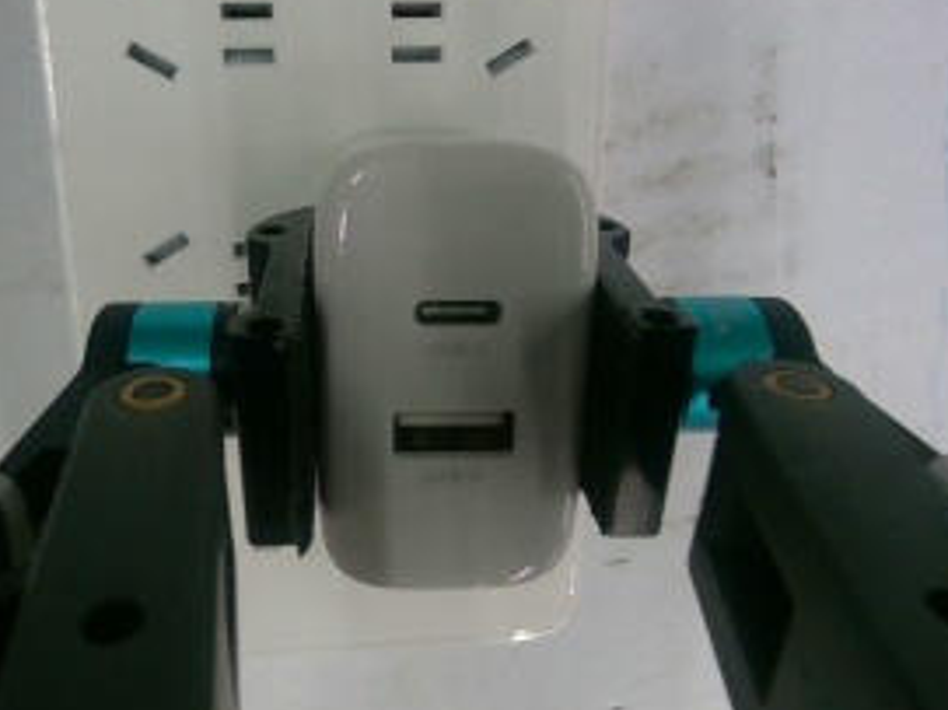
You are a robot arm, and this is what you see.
How long is the white charger at its longest point? Measure in centimetres.
Around 5.5 cm
Let's figure out how wide the white charger is. Measure in centimetres.
Around 3.1 cm
What's the distance from my viewpoint to the white charger? Measure in centimetres.
Around 8.9 cm
